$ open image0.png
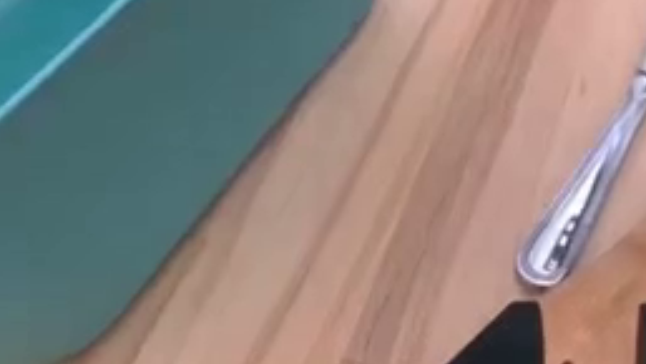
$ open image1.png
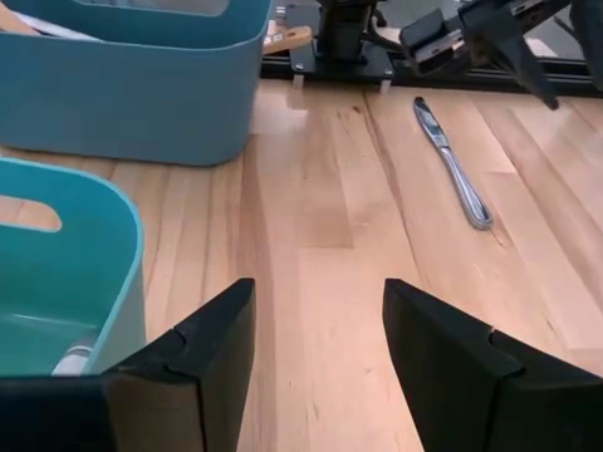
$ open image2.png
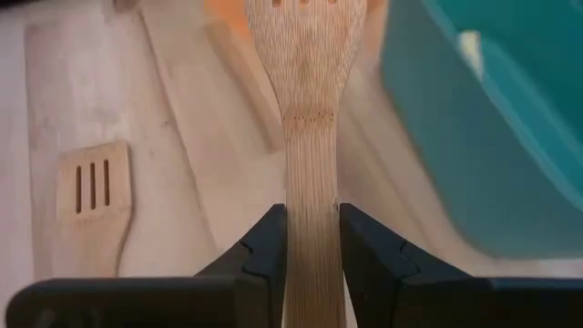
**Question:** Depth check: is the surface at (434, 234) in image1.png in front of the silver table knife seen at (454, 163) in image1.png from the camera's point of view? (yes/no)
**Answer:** yes

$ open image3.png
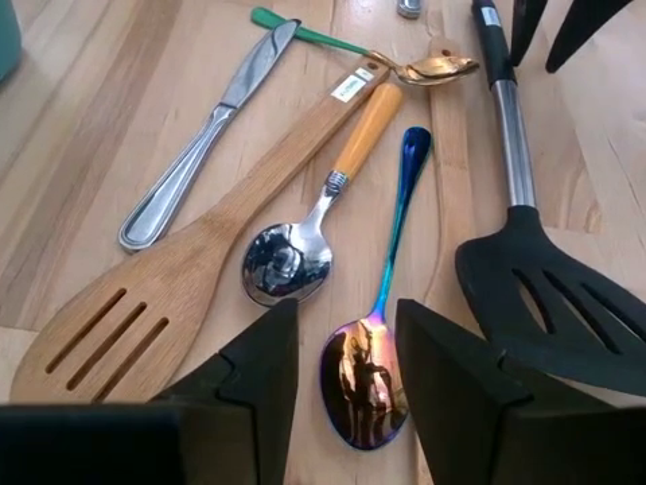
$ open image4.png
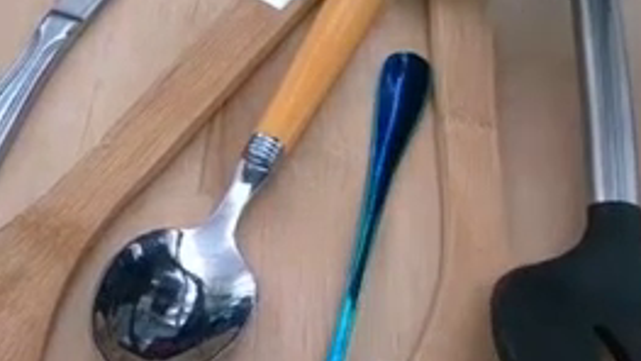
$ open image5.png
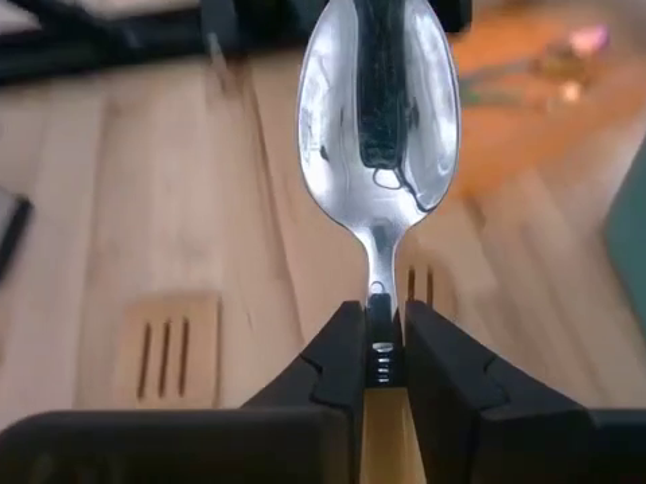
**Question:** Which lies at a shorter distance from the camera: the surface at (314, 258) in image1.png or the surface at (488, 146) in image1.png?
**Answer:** the surface at (314, 258) in image1.png

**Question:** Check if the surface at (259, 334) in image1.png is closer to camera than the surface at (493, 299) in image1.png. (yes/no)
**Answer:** yes

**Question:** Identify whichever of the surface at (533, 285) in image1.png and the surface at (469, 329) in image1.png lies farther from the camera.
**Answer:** the surface at (533, 285) in image1.png

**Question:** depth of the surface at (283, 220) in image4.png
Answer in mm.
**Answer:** 243 millimetres

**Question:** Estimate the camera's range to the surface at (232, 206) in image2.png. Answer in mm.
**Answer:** 256 millimetres

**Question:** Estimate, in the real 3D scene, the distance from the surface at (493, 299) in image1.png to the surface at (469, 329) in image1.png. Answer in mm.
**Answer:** 254 millimetres

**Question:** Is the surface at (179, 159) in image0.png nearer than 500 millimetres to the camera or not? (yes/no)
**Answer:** yes

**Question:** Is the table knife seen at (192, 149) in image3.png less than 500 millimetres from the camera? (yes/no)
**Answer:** yes

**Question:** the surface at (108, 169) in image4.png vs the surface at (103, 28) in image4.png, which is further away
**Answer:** the surface at (103, 28) in image4.png

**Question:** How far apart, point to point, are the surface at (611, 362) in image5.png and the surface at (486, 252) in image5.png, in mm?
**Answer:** 101 millimetres

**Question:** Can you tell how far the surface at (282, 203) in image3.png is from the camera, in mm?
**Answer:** 240 millimetres

